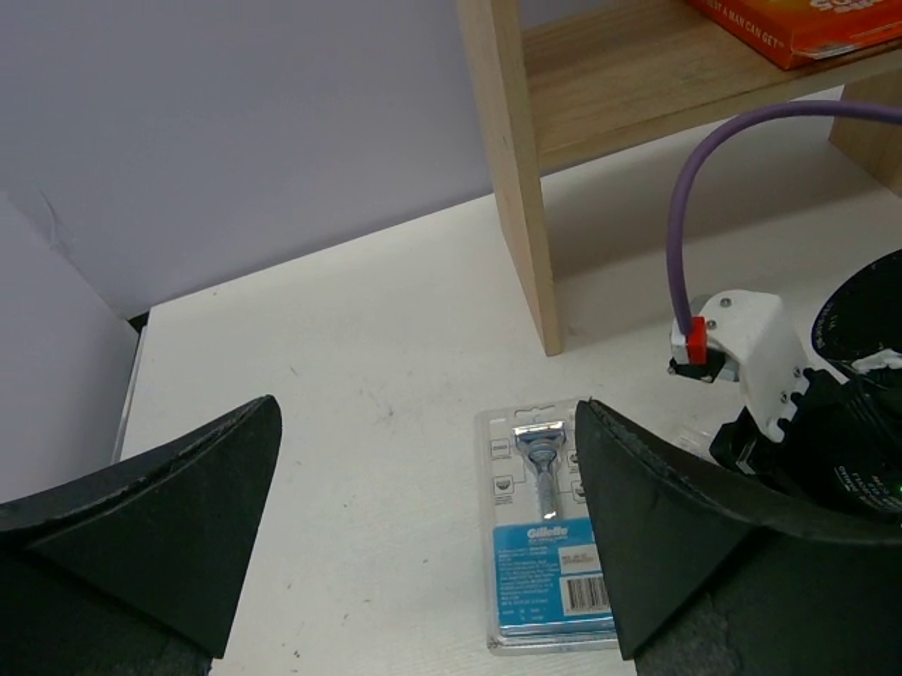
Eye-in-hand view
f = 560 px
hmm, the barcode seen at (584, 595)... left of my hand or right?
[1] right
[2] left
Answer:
[1]
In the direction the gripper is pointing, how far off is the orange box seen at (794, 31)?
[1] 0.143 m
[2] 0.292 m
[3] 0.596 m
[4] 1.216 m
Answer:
[2]
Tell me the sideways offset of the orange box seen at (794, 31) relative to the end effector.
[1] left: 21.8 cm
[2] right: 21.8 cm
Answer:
[2]
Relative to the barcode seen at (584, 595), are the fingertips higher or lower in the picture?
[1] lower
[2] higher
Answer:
[2]
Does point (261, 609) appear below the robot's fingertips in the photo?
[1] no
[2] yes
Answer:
[2]
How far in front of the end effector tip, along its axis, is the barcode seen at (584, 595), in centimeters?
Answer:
2.3 cm.
